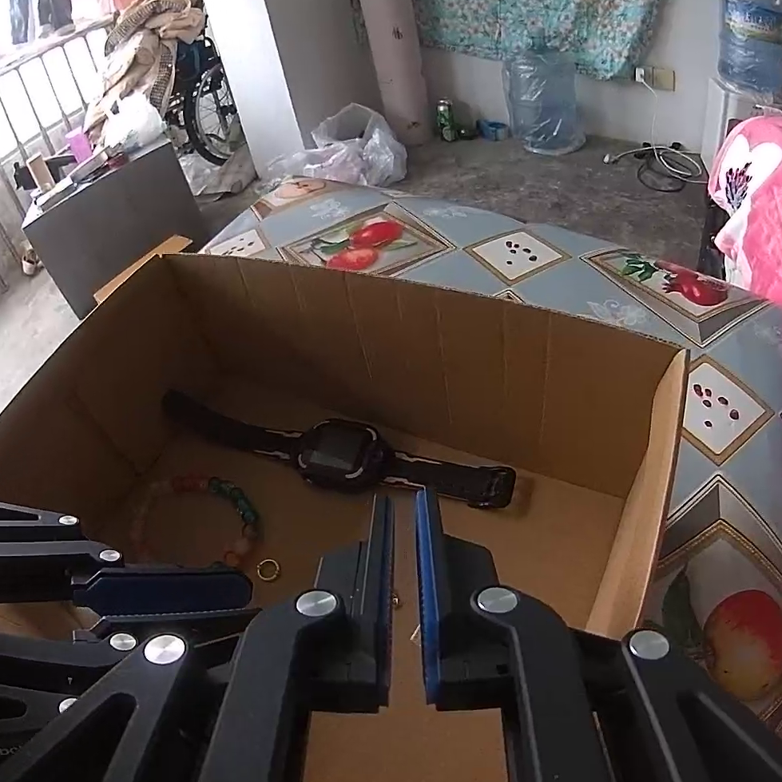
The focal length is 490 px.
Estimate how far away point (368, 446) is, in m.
0.275
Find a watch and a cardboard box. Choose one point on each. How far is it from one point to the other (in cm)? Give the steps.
Watch: at (340, 453), depth ≈ 27.5 cm
Cardboard box: at (575, 402), depth ≈ 21.1 cm
Gap in the image plane ≈ 11.6 cm
Depth gap = 27.5 - 21.1 = 6.4 cm
Straight-line distance = √(gap in the image plane² + depth gap²) = √(11.6² + 6.4²) = 13.2 cm
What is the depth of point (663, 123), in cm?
152.9
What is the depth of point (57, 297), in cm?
158.7
